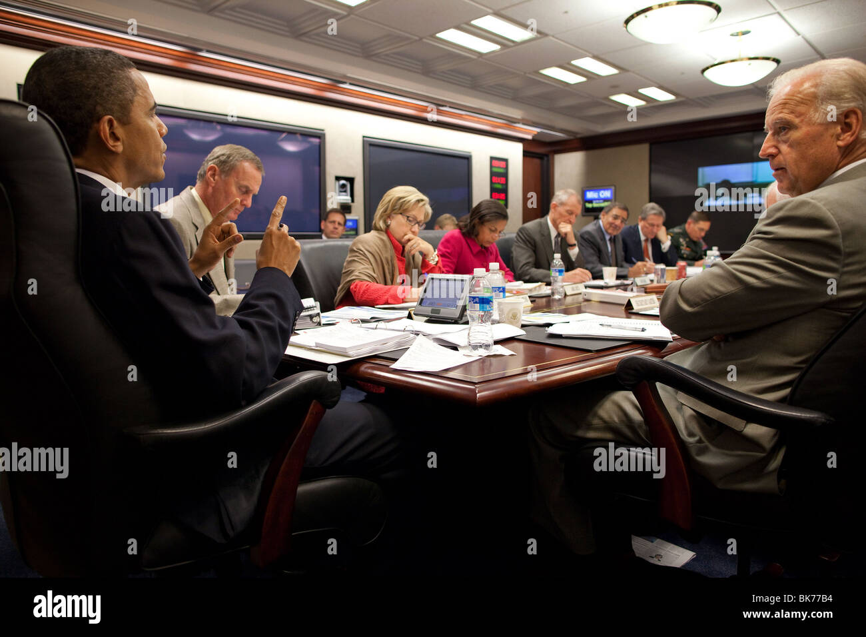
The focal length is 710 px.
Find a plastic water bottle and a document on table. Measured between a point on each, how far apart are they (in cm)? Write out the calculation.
Plastic water bottle: pixel (479, 313), depth: about 184.5 cm
Document on table: pixel (614, 329), depth: about 181.8 cm
Offset across the image: about 34.3 cm
Depth offset = 184.5 - 181.8 = 2.7 cm
Total distance = sqrt(offset across the image^2 + depth offset^2) = sqrt(34.3^2 + 2.7^2) = 34.4 cm
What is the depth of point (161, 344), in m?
1.16
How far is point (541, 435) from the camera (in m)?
1.63
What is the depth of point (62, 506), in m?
1.16
